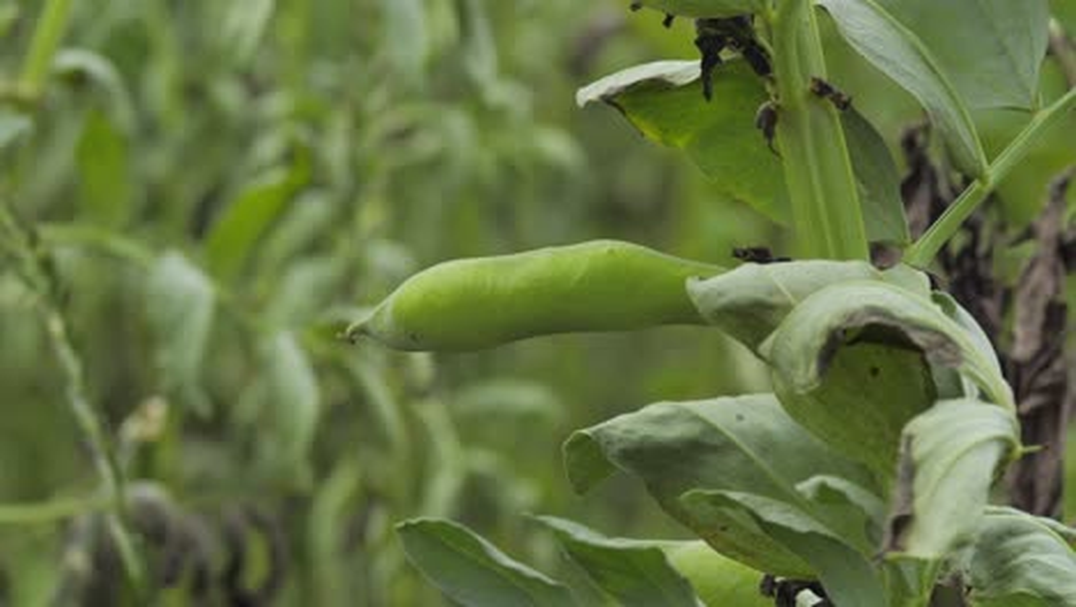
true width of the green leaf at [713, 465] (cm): 3.5
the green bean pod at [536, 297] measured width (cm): 2.1
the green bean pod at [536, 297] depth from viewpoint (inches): 31.8
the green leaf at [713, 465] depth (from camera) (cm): 80.7
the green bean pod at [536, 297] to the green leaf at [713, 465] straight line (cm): 6.1
